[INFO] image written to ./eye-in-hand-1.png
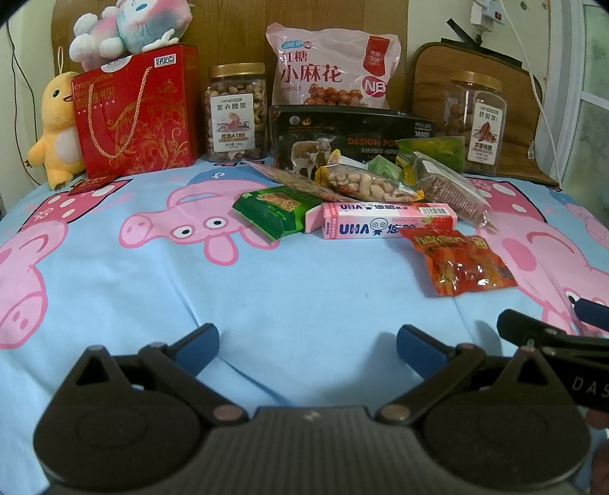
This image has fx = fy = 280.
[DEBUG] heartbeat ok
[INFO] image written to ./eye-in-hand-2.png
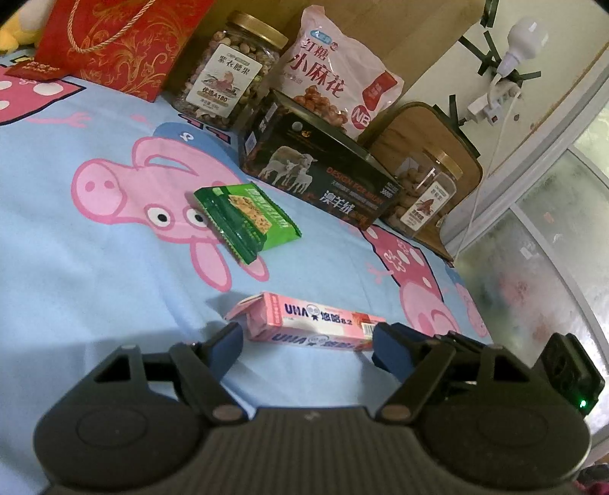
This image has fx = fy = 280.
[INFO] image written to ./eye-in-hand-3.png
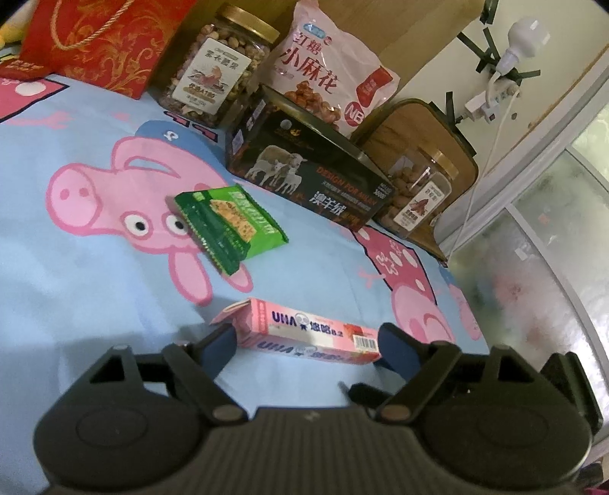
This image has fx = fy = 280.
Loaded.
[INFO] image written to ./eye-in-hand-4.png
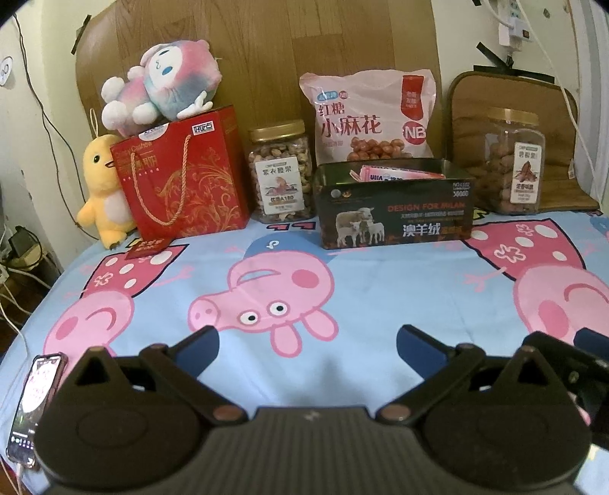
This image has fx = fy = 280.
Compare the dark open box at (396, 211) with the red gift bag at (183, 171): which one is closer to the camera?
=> The dark open box
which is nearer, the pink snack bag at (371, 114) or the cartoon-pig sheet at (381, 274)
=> The cartoon-pig sheet
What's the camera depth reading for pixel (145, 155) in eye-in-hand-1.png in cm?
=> Approximately 35.7 centimeters
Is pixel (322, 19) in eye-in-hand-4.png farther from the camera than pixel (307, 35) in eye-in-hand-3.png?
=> Yes
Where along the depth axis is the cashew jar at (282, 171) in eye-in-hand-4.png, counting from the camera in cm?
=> Approximately 39.4 centimeters
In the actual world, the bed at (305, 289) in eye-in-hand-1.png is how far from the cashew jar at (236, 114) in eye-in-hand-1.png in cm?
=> Approximately 30.4 centimeters
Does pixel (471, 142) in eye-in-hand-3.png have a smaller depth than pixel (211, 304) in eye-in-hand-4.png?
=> No
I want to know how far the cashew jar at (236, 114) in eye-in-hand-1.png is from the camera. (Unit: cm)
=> Approximately 35.2 centimeters
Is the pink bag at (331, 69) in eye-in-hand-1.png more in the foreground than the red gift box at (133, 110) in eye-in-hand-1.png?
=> No
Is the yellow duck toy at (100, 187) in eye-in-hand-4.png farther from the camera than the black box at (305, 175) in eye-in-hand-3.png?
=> Yes
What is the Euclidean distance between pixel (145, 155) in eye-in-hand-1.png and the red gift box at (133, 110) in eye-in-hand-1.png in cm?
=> Approximately 7.6 centimeters
